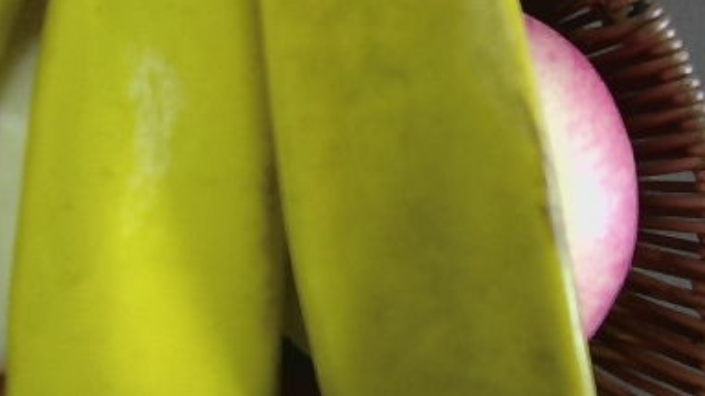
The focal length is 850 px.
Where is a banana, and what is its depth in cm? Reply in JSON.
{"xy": [428, 255], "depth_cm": 10.1}
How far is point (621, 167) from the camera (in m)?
0.155
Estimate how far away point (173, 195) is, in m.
0.118
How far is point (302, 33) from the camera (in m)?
0.111
